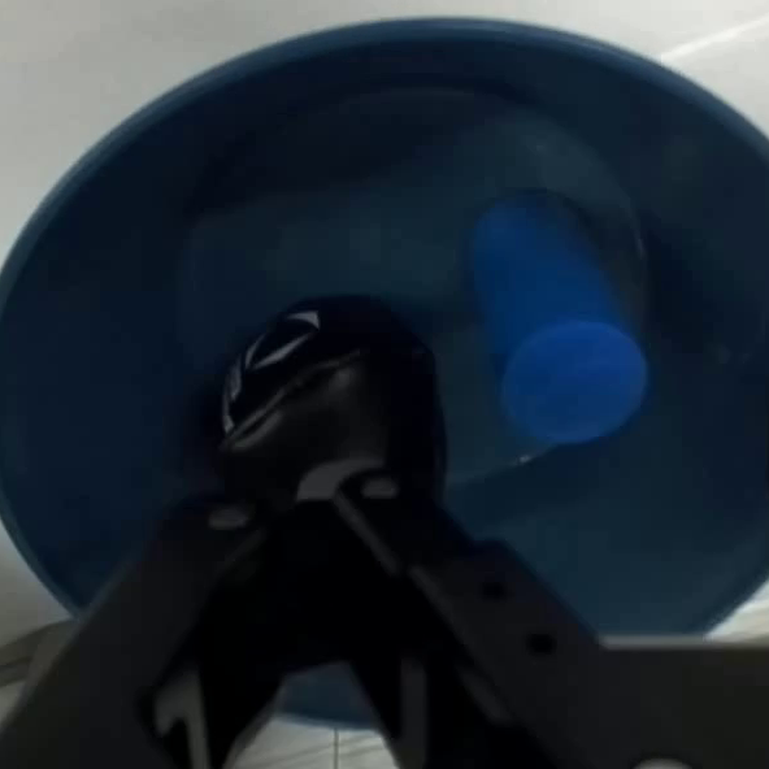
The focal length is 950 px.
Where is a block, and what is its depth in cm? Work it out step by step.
Pixel: (569, 353)
Opposite edges: (486, 333), (618, 301)
Apparent size = √((618 - 486)² + (333 - 301)²) = 136 px
Actual size ≈ 2.8 cm
Distance = focal length × actual size / apparent size = 950 × 2.8 / 136 = 19.6 cm
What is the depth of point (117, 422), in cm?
21.9
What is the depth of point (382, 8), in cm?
20.9
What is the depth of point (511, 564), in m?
0.10
